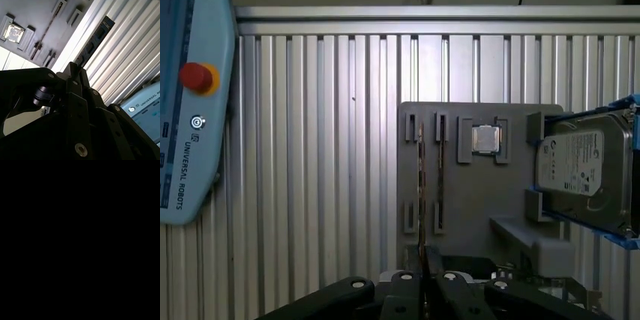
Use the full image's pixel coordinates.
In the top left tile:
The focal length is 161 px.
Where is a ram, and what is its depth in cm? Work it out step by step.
Pixel: (95, 41)
Opposite edges: (78, 64), (110, 19)
Apparent size = √((110 − 78)² + (64 − 19)²) = 55 px
Real size ≈ 4.8 cm
Depth = focal length × real size / apparent size = 161 × 4.8 / 55 = 14.1 cm
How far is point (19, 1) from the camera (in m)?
0.31
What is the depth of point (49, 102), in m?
0.11
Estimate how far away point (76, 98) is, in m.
0.10
